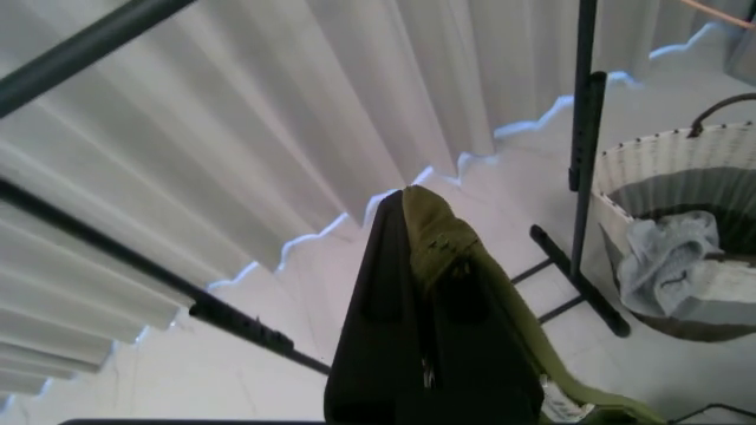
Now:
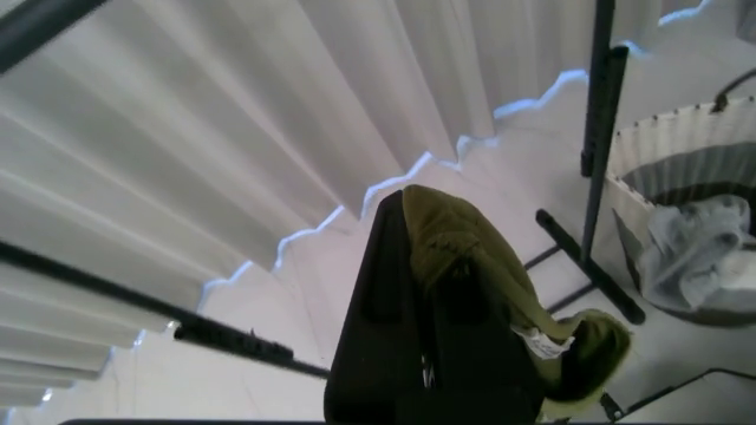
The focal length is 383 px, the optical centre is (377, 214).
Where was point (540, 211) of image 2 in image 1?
[534, 227]
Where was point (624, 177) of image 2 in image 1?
[610, 194]
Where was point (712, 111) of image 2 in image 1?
[689, 136]
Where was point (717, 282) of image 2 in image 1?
[689, 290]
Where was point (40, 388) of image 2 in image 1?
[42, 378]
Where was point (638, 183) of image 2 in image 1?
[624, 201]
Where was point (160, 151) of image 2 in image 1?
[178, 152]
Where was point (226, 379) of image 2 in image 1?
[224, 376]
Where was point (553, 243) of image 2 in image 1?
[545, 257]
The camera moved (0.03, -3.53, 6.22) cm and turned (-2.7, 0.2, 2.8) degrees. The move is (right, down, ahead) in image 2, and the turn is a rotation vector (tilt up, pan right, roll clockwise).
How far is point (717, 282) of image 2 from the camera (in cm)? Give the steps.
Match in image 1: (689, 290)
Lens distortion: small
Corrected for the turn = (689, 290) rotated by (2.7, -0.2, -2.8) degrees = (687, 256)
Shift in x = 687 - 717 = -30 px
Pixels from centre = 687 - 377 = 310 px
Depth = (focal length · move right - pixels from centre · move ahead) / shift = (383 · 0.03 - 310 · 6.22) / (-30) = (11.49 - 1928.2) / (-30) = -1916.71 / (-30) = 63.9 cm
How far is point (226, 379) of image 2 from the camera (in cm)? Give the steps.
Match in image 1: (224, 376)
Lens distortion: small
Corrected for the turn = (224, 376) rotated by (2.7, -0.2, -2.8) degrees = (233, 362)
Shift in y = 362 - 379 = -17 px
Pixels from centre = 362 - 214 = 148 px
Depth = (focal length · move down - pixels from centre · move ahead) / shift = (383 · (-3.53) - 148 · 6.22) / (-17) = (-1351.99 - 920.56) / (-17) = -2272.55 / (-17) = 133.7 cm
